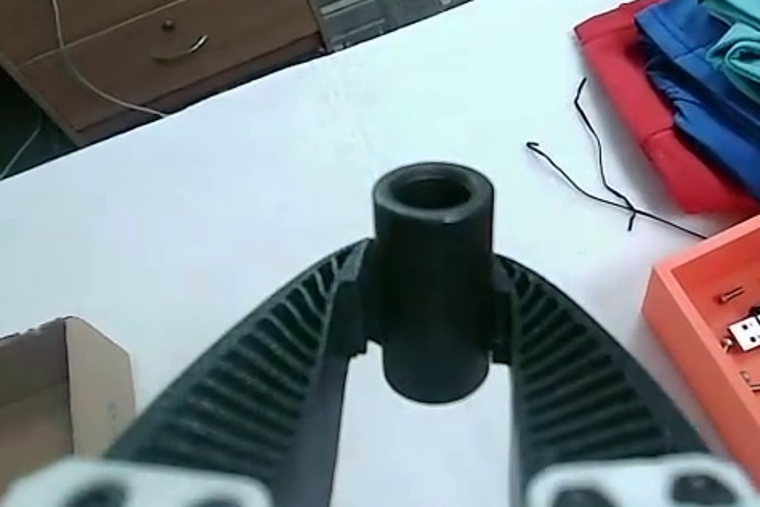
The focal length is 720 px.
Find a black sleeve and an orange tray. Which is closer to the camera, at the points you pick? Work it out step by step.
Black sleeve: pixel (432, 262), depth ≈ 12.1 cm
Orange tray: pixel (683, 310), depth ≈ 28.3 cm
Comparison: 12.1 < 28.3
Closer to the camera: black sleeve
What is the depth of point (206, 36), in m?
1.25
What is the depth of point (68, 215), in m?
0.41
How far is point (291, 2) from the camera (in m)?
1.26
